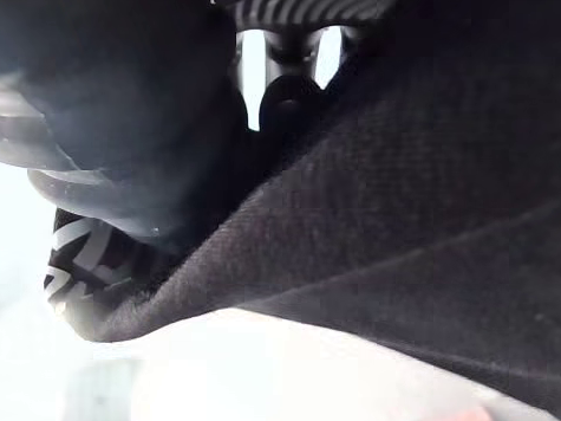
[request] Quick one: how much further out is the point at <130, 266> than the point at <464, 65>? Use mm. Digits only.
[reply] 34
[request] Report the point-to-point distance between the point at <74, 325> and the point at <464, 65>. Use mm. Digits only.
[reply] 91
[request] What distance separates the point at <139, 227> from the camera? Use mm. Digits only.
[reply] 70
[request] What's the range from the camera to the point at <74, 325>? Use mm. Digits only.
[reply] 82
[request] Estimate how far from the lens the point at <136, 321> is. Use mm. Digits only.
[reply] 74
[request] Checking: how far is the point at <173, 225> from my camera right now? Use mm. Digits only.
[reply] 71
